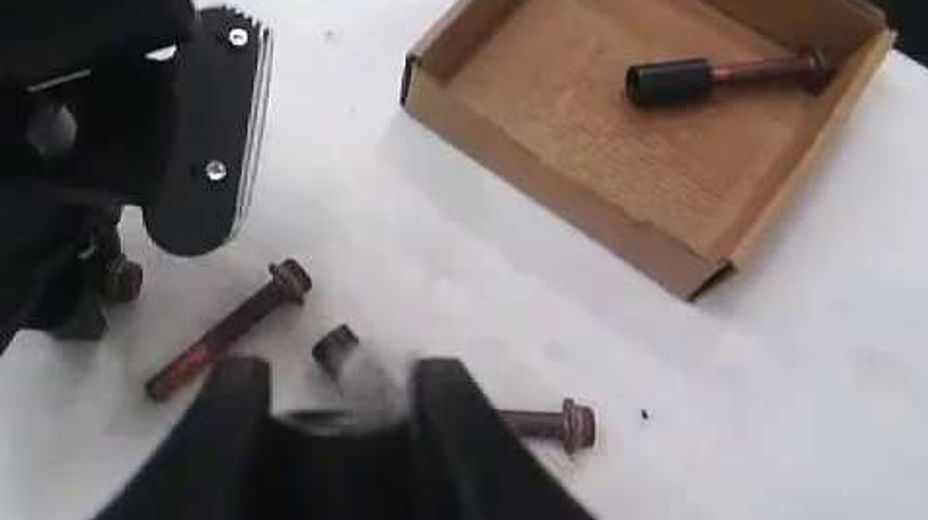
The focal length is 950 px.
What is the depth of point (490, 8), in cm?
44.6
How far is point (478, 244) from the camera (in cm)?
40.3
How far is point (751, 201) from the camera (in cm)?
40.9
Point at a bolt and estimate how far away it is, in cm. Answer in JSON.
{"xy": [293, 283], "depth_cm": 37.3}
